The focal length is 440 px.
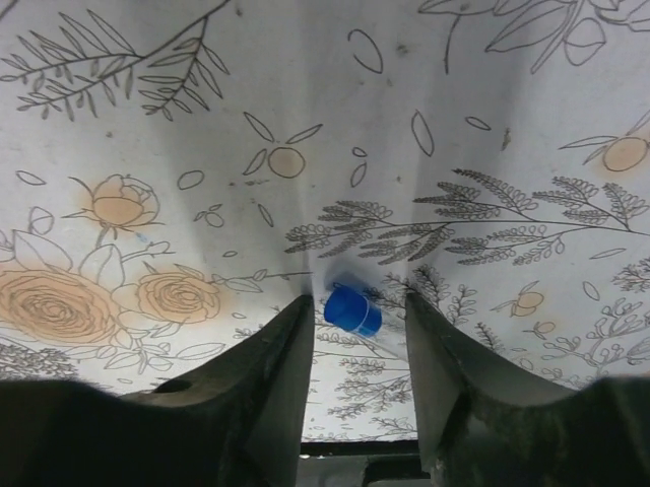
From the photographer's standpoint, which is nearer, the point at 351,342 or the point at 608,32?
the point at 608,32

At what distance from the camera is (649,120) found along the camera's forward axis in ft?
0.34

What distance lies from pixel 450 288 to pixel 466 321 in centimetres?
2.1

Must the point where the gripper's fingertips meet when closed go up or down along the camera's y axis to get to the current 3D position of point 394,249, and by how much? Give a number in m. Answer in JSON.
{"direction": "up", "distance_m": 0.018}

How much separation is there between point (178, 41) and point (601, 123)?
100 mm

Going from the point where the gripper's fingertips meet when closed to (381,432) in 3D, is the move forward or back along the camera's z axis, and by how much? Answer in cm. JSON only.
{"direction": "forward", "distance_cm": 7.1}

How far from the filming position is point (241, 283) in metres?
0.14

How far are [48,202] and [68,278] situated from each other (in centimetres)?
3.0

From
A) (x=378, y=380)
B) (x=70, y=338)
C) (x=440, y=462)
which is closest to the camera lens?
(x=440, y=462)

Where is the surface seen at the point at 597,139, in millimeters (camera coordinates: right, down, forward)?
(70, -27, 107)

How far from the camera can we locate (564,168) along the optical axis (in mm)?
113

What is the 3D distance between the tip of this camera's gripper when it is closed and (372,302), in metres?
0.004

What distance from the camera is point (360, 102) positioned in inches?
4.00

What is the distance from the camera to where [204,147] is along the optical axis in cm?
11.0

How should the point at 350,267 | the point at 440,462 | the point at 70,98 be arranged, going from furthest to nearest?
the point at 350,267 → the point at 70,98 → the point at 440,462

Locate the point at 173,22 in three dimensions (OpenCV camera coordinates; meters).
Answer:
(-0.030, -0.044, 0.091)

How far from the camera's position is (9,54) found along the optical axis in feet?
0.31

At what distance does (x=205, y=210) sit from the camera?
0.12 metres

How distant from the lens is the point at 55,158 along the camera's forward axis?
0.11m

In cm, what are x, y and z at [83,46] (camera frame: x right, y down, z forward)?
(-4.9, -4.1, 9.4)

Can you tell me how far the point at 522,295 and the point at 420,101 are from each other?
84 millimetres

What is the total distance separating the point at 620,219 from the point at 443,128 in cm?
6.6

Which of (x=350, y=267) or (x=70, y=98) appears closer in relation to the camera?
(x=70, y=98)

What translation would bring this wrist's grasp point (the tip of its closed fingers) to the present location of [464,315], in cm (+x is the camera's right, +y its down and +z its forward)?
(3.9, 0.6, 0.7)

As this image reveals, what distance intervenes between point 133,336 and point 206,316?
30mm

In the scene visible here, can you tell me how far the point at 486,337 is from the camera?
165 millimetres

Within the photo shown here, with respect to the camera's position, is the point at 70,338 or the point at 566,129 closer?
the point at 566,129
